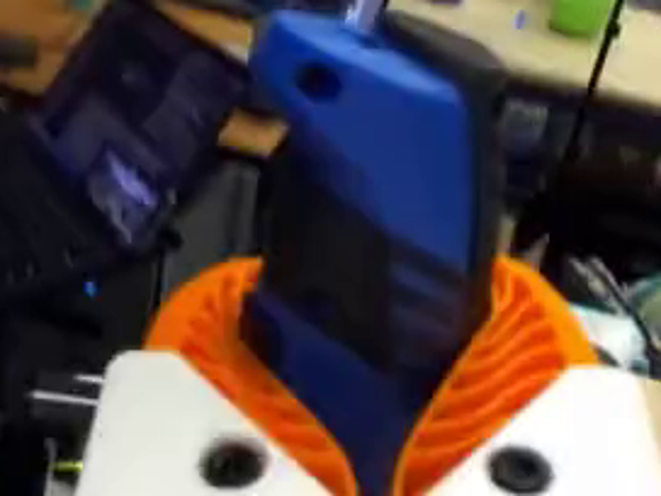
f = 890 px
What's the depth of the spot at <562, 71> in this frame? Answer in feet. Roughly is fine. -> 7 feet
What's the depth of the spot at <657, 88> in this frame? Answer in feet. Roughly is fine. -> 7 feet
What's the depth of the spot at <565, 171> in this frame? Answer in feet. Roughly is fine. -> 7 feet
